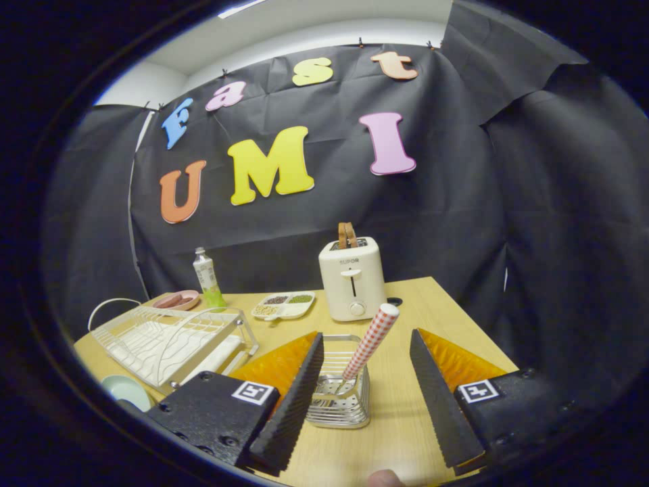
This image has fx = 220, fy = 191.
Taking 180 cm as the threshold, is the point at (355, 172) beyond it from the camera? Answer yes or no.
no
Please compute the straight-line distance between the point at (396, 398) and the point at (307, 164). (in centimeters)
80.3 cm
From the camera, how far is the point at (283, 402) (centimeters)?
6.7 cm
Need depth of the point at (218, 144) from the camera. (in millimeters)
793 mm
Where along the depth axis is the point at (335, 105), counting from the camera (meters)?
0.717 m
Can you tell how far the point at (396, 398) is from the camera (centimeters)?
18.4 cm
